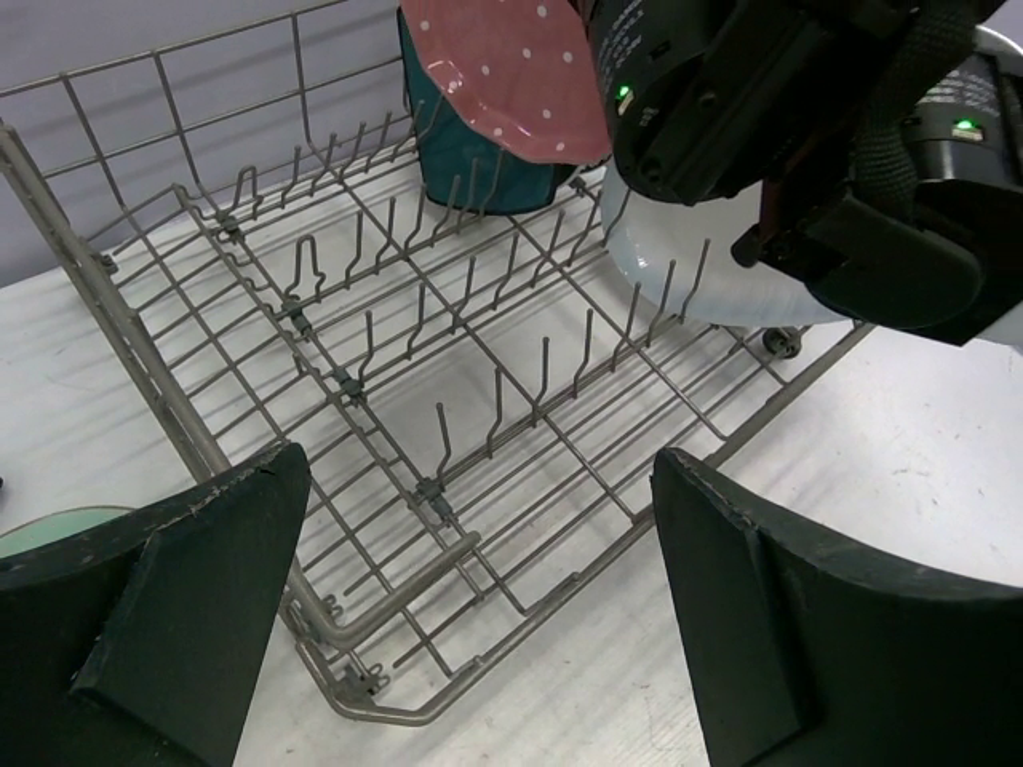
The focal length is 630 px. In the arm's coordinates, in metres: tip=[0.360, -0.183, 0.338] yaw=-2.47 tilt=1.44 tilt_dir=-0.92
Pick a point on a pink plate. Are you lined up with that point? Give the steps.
Pink plate: at (496, 72)
Going straight down, the gripper lands at: (416, 663)
Gap right in the image ~ 0.019 m
Gap up in the image ~ 0.348 m
Image right, in the arm's axes = (cos(yaw), sin(yaw)) = (cos(-2.47), sin(-2.47)) = (-0.783, -0.622)
Image up, in the arm's axes = (-sin(yaw), cos(yaw)) = (0.622, -0.783)
Move = gap right * image right + gap up * image up = 0.019 * (-0.783, -0.622) + 0.348 * (0.622, -0.783) = (0.202, -0.284) m
New position = tip + move = (0.360, -0.183) + (0.202, -0.284) = (0.562, -0.467) m
Length of the move = sqrt(0.202**2 + (-0.284)**2) = 0.349 m
Lined up (within 0.02 m)? 0.349 >= 0.02, so no
